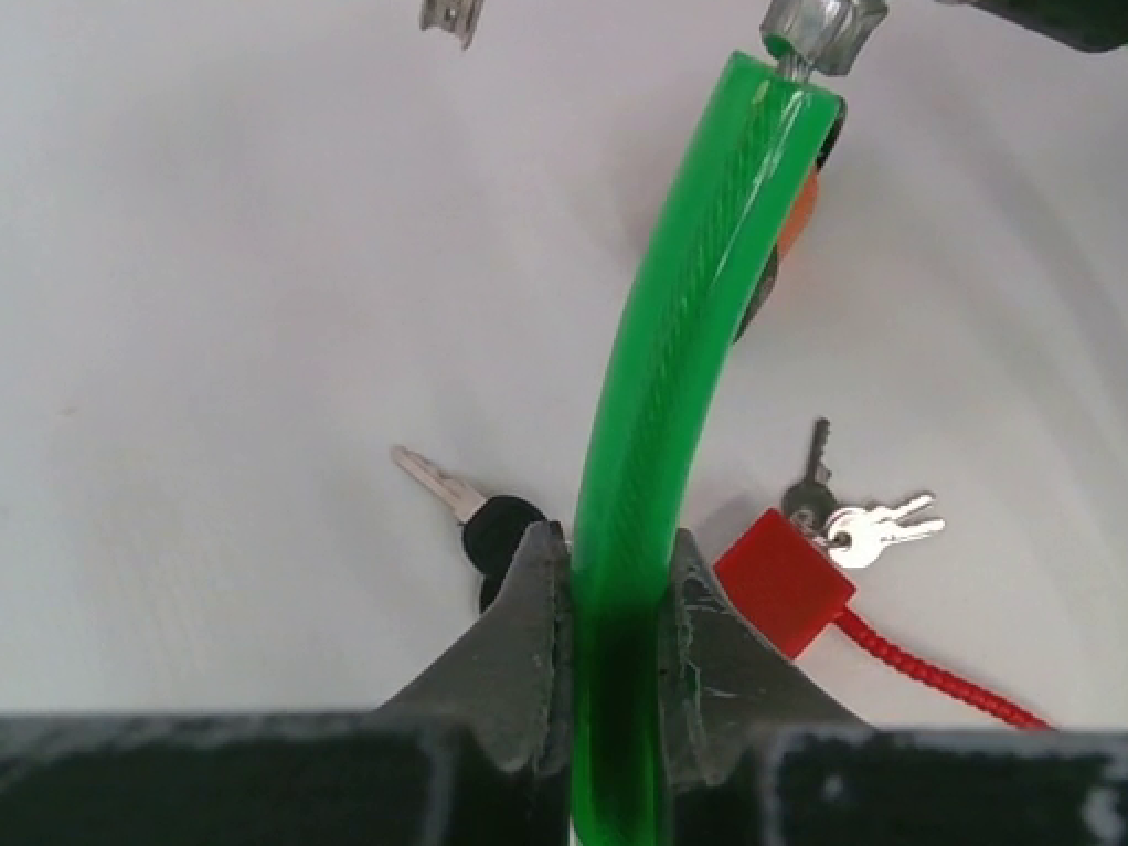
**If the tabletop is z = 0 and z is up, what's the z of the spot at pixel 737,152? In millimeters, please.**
It's 175 millimeters up.

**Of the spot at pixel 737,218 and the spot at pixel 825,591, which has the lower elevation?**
It's the spot at pixel 825,591.

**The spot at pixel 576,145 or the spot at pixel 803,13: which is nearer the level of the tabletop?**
It's the spot at pixel 576,145.

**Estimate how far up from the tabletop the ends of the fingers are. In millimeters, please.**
The drop is 109 millimeters.

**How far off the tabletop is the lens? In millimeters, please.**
The camera is at 258 millimeters.

